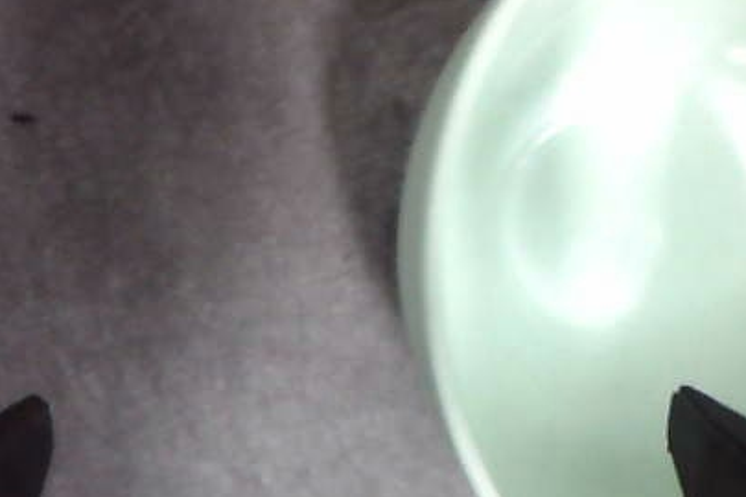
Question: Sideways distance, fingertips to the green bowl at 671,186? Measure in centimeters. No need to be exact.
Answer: From here, 7 centimeters right.

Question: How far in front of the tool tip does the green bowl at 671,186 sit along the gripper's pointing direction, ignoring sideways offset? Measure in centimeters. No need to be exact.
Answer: Roughly 7 centimeters ahead of the tips.

